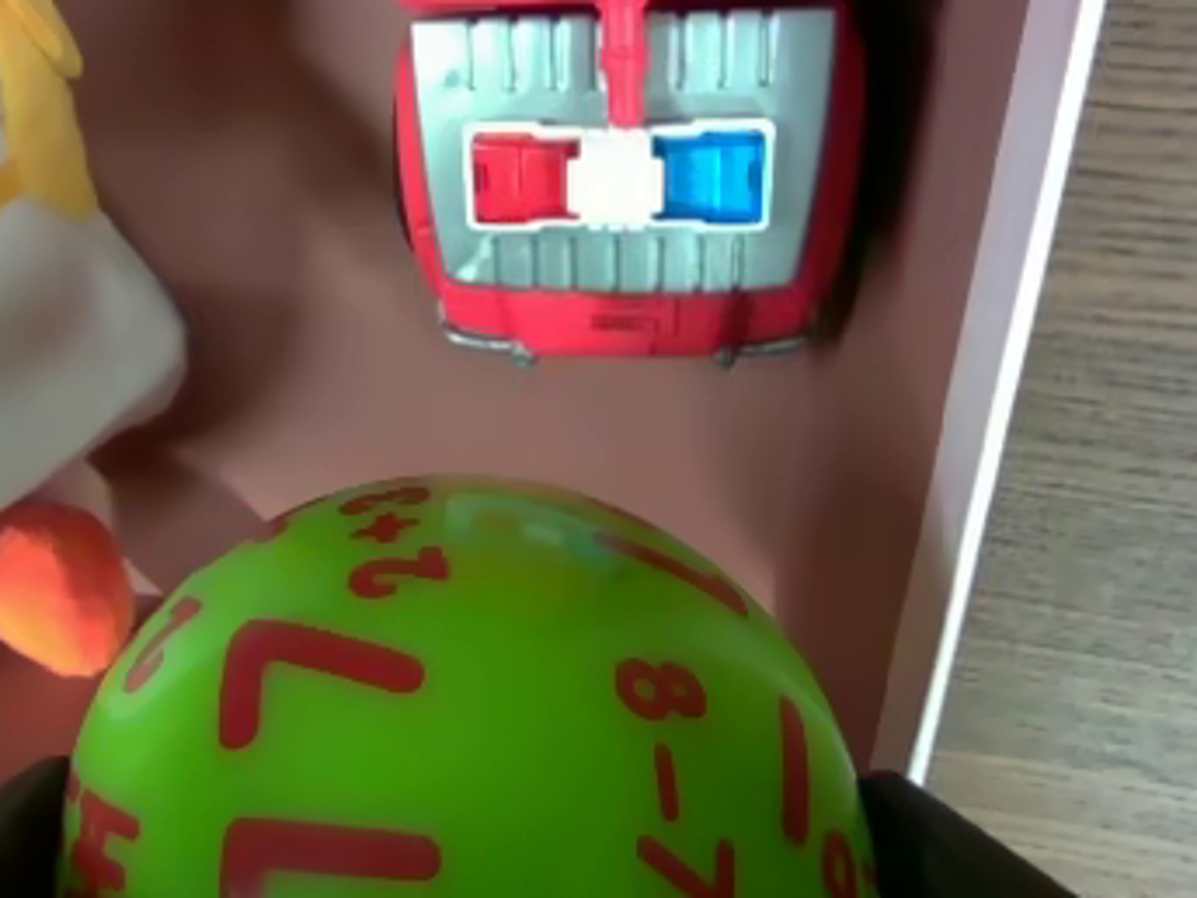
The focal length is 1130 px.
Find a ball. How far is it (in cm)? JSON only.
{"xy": [464, 805], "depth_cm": 7.0}
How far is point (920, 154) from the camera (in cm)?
12.4
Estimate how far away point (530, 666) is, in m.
0.075
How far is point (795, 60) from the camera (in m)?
0.107
